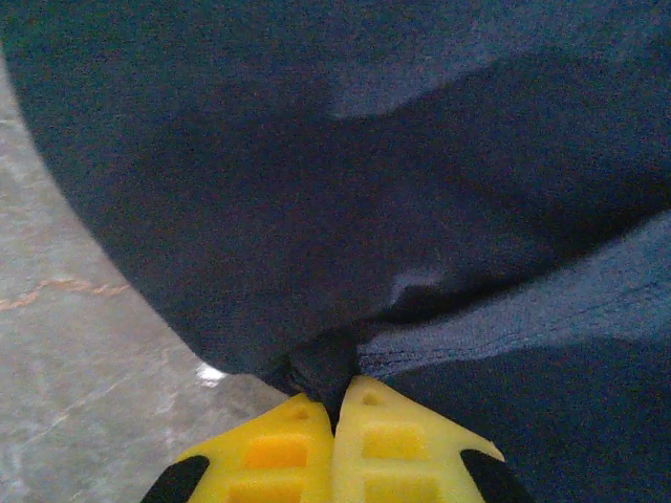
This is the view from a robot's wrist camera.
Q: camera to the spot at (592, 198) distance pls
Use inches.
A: 3.7in.
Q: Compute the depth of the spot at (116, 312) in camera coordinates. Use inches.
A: 4.0in.
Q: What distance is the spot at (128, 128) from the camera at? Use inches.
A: 3.7in.
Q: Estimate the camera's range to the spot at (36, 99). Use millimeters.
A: 95mm.
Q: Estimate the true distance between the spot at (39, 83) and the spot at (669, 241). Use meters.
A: 0.145m.
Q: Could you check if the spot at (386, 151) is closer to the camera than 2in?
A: No.
